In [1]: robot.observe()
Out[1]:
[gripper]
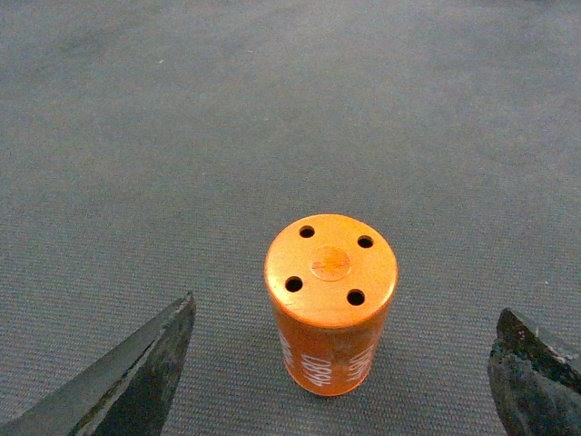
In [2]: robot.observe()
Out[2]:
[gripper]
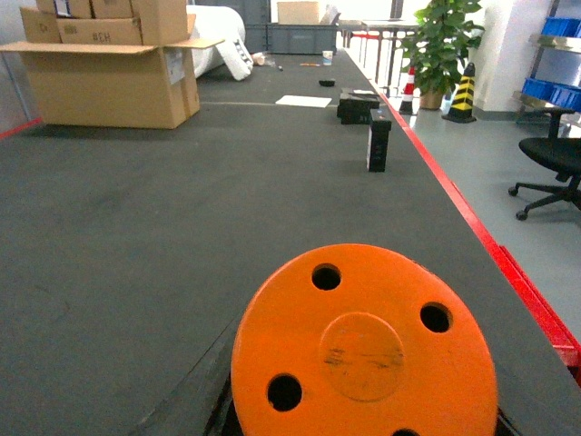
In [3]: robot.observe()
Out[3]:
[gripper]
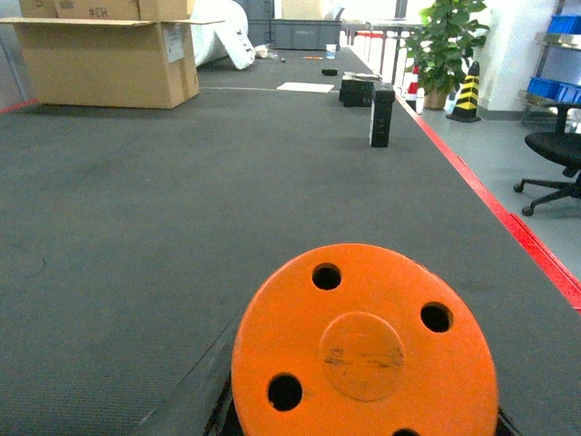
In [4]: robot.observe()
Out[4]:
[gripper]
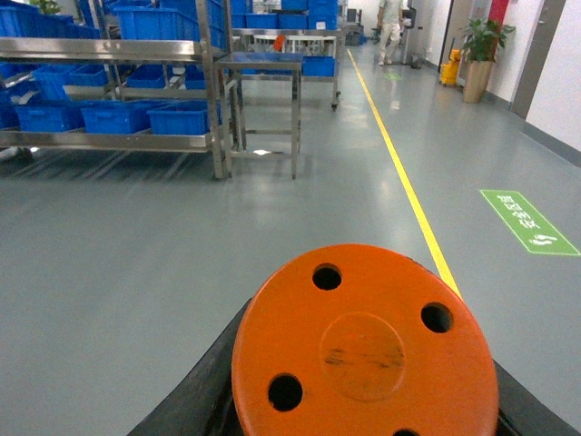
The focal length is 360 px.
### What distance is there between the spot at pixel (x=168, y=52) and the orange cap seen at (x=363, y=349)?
The straight-line distance between the spot at pixel (x=168, y=52) and the orange cap seen at (x=363, y=349) is 2346 mm.

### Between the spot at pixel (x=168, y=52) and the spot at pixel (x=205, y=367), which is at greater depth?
Between the spot at pixel (x=168, y=52) and the spot at pixel (x=205, y=367), the object deeper in the scene is the spot at pixel (x=168, y=52).

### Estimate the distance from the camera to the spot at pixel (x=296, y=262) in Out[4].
From the look of it, the spot at pixel (x=296, y=262) in Out[4] is 73 mm from the camera.

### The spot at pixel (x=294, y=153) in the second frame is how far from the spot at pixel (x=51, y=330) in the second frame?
A string stretched from the spot at pixel (x=51, y=330) in the second frame to the spot at pixel (x=294, y=153) in the second frame would measure 712 mm.

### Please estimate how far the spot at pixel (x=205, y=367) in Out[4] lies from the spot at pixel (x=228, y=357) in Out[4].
The distance from the spot at pixel (x=205, y=367) in Out[4] to the spot at pixel (x=228, y=357) in Out[4] is 5 mm.

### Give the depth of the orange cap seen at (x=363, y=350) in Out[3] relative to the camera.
The range from the camera to the orange cap seen at (x=363, y=350) in Out[3] is 64 mm.

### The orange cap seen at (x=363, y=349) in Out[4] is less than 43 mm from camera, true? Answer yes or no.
No.

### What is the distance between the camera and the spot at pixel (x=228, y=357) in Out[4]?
The image puts the spot at pixel (x=228, y=357) in Out[4] at a depth of 69 mm.

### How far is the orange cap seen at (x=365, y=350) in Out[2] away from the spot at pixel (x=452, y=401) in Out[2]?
The orange cap seen at (x=365, y=350) in Out[2] and the spot at pixel (x=452, y=401) in Out[2] sit about 17 mm from each other.

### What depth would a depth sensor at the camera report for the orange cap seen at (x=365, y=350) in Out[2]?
The orange cap seen at (x=365, y=350) in Out[2] has a depth from the camera of 65 mm.

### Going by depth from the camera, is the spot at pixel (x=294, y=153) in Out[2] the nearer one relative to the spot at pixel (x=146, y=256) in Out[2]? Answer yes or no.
No.

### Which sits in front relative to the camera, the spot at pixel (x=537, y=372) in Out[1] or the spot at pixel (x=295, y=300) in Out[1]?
Between the spot at pixel (x=295, y=300) in Out[1] and the spot at pixel (x=537, y=372) in Out[1], the nearer to the camera turns out to be the spot at pixel (x=537, y=372) in Out[1].

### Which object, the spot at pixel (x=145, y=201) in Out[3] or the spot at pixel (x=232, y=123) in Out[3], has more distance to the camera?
When the spot at pixel (x=145, y=201) in Out[3] and the spot at pixel (x=232, y=123) in Out[3] are compared by camera distance, the farther is the spot at pixel (x=232, y=123) in Out[3].

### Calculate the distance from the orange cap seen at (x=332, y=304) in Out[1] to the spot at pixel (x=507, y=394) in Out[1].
The vector from the orange cap seen at (x=332, y=304) in Out[1] to the spot at pixel (x=507, y=394) in Out[1] has a length of 50 mm.

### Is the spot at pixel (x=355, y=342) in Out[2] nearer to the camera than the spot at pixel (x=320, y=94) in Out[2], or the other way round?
Comparing the spot at pixel (x=320, y=94) in Out[2] with the spot at pixel (x=355, y=342) in Out[2], the nearer to the camera is the spot at pixel (x=355, y=342) in Out[2].

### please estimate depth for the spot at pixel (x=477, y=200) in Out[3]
From the look of it, the spot at pixel (x=477, y=200) in Out[3] is 652 mm from the camera.

